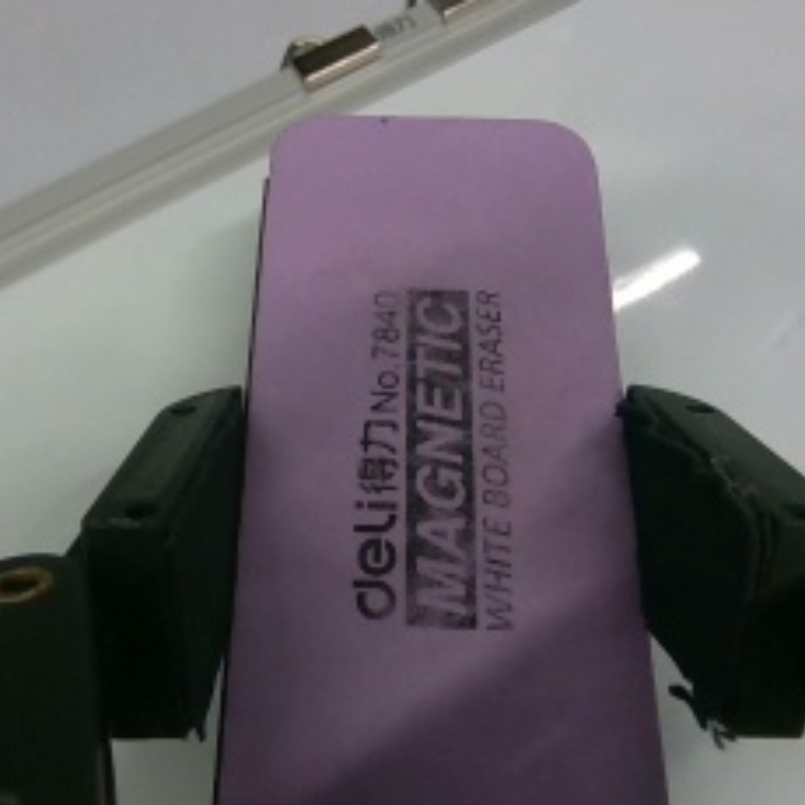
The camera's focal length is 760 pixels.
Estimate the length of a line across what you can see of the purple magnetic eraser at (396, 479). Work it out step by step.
Physical span ≈ 4.4 cm
Opposite edges: (246, 479), (624, 479)
Span in the image = 624 - 246 = 378 px
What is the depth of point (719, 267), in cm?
14.0
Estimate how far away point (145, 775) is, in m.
0.111
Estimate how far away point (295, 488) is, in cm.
8.7
